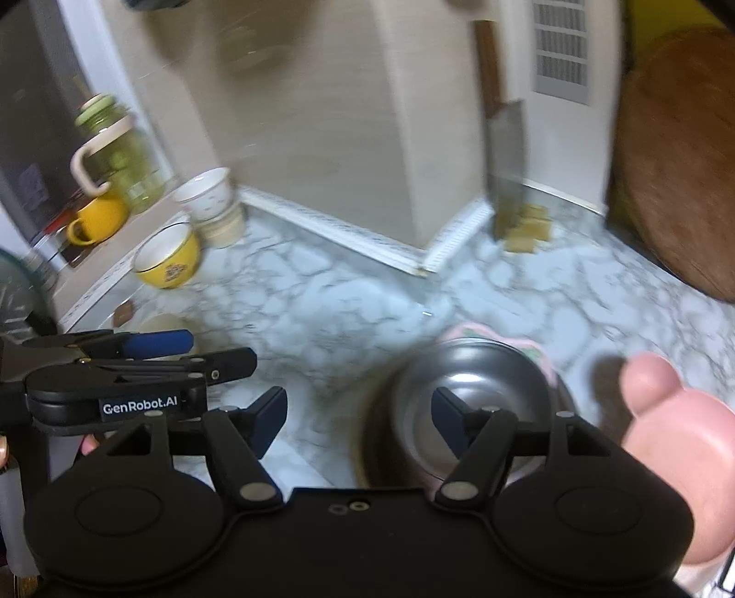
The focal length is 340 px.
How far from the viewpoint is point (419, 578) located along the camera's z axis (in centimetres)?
3.7

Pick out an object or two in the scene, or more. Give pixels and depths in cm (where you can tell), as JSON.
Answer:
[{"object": "pink bear-shaped plate", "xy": [680, 460]}, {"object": "steel bowl", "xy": [477, 391], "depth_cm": 28.2}, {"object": "pink dish", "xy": [537, 352], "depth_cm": 26.1}]

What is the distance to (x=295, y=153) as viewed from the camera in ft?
1.295

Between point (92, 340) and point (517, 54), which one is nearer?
point (92, 340)

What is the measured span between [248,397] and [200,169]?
1.536 ft

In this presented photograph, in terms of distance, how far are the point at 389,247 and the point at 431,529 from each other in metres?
0.367

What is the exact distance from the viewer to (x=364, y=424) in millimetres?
326

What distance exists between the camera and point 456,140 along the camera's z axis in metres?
0.319

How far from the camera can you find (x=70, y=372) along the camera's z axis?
11.8 cm

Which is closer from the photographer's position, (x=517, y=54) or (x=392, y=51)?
(x=392, y=51)

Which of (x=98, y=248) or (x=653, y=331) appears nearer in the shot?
(x=653, y=331)

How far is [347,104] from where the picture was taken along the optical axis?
0.277m

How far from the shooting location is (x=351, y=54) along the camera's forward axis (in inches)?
8.99

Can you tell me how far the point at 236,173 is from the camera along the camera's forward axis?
1.858 ft

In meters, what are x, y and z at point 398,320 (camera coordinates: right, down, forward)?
(0.043, 0.008, 0.405)

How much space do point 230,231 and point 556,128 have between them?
554 mm

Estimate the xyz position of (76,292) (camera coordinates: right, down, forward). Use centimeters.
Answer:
(-54.5, -4.1, 48.4)

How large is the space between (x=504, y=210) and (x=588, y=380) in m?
0.250
